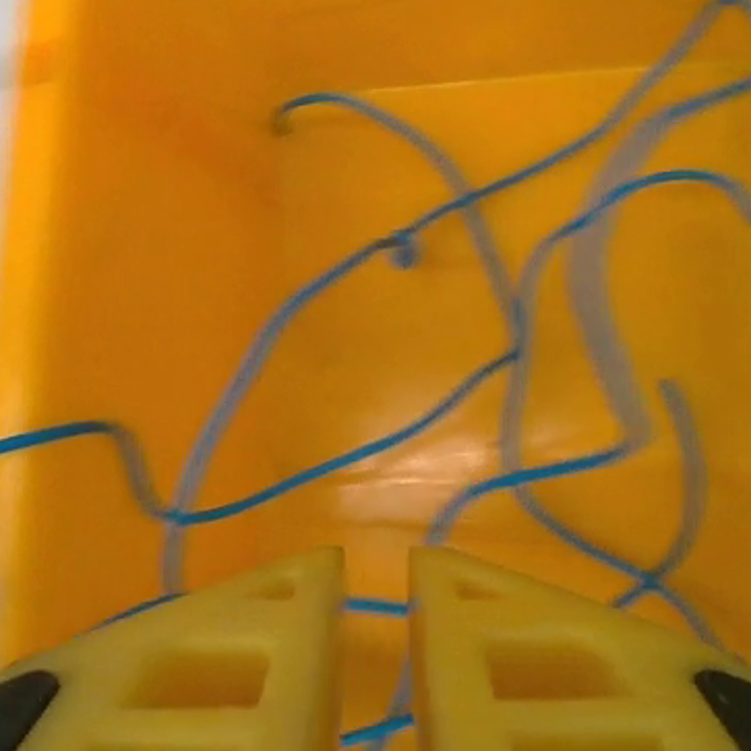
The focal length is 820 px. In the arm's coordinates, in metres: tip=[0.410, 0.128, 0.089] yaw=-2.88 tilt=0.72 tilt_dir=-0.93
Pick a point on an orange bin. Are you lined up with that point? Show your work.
Orange bin: pixel (125, 23)
Where the gripper would land if it went straight down: (489, 527)
Offset right in the picture ≈ -0.044 m
Offset up in the picture ≈ 0.081 m
Picture right, in the arm's axes = (cos(yaw), sin(yaw)) = (cos(-2.88), sin(-2.88)) = (-0.966, -0.259)
Picture up, in the arm's axes = (-sin(yaw), cos(yaw)) = (0.259, -0.966)
Move = offset right * picture right + offset up * picture up = -0.044 * (-0.966, -0.259) + 0.081 * (0.259, -0.966) = (0.063, -0.067) m
Target = tip + move = (0.410, 0.128) + (0.063, -0.067) = (0.473, 0.061) m
Length of the move = sqrt(0.063^2 + (-0.067)^2) = 0.092 m
Lined up (within 0.02 m)? 0.092 >= 0.02, so no
